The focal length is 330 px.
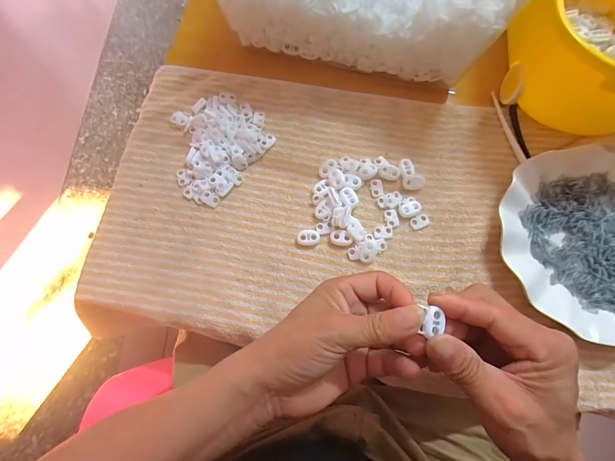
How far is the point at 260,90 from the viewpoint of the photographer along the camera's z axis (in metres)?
0.380

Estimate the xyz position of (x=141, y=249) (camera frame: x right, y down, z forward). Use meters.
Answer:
(-0.164, 0.018, 0.327)

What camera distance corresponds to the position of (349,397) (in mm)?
387

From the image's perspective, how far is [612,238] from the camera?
315 mm

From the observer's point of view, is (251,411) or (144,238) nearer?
(251,411)

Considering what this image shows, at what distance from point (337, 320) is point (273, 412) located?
8.4cm

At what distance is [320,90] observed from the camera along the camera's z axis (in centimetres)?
37.7

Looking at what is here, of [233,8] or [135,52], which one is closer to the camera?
[233,8]

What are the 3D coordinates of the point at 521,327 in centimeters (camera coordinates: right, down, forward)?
(13.5, 6.1, 20.9)

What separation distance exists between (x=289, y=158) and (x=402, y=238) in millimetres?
144

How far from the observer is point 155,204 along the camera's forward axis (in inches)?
13.43

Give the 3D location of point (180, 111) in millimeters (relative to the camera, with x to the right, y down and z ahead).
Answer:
(-142, -134, 371)

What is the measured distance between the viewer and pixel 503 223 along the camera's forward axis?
1.012 ft

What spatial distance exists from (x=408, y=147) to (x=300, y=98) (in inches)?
5.22

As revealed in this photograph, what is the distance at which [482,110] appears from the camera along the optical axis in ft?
1.199

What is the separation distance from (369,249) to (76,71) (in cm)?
151.4

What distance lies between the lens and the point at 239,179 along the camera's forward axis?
1.131 feet

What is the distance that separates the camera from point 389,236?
327 mm

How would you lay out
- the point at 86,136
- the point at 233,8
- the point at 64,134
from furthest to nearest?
the point at 64,134, the point at 86,136, the point at 233,8

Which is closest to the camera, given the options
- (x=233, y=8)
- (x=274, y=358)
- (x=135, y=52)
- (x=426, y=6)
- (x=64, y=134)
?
(x=274, y=358)

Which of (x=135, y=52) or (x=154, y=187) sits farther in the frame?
(x=135, y=52)

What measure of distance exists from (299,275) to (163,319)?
0.132 m

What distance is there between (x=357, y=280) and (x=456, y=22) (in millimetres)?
236
